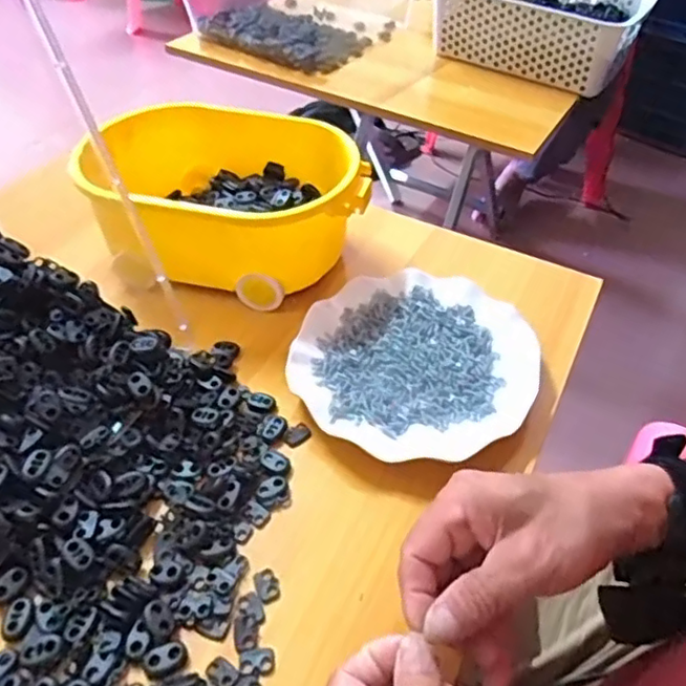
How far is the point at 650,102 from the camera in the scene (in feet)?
5.369

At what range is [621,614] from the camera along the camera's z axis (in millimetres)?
371

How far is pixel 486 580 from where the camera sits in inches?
13.14

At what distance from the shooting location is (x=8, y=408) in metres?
0.451

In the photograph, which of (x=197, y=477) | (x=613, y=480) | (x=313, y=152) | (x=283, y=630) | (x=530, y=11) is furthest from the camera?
(x=530, y=11)

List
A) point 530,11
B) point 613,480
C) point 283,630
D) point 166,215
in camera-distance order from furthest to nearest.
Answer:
point 530,11, point 166,215, point 283,630, point 613,480

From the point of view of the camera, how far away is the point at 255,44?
0.945 meters

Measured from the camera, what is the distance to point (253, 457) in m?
0.468

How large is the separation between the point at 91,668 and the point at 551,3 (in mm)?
1053

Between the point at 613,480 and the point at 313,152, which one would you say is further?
the point at 313,152

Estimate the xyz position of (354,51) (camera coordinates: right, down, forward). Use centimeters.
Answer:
(1.7, -45.3, 97.1)

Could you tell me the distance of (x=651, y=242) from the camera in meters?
1.513

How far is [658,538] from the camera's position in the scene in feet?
1.154

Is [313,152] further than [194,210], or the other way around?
[313,152]

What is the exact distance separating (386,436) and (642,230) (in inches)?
52.05

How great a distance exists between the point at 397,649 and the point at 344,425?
163 mm

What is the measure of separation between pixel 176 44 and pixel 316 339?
703 millimetres

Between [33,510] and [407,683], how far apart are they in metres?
0.240

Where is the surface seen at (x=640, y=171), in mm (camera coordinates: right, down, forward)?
(813, -467, 1681)

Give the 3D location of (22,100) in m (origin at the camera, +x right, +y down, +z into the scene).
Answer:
(-1.023, -0.788, 2.128)

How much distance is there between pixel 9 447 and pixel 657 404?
108.4cm

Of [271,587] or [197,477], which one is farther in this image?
[197,477]

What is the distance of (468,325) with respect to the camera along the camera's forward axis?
53.6cm
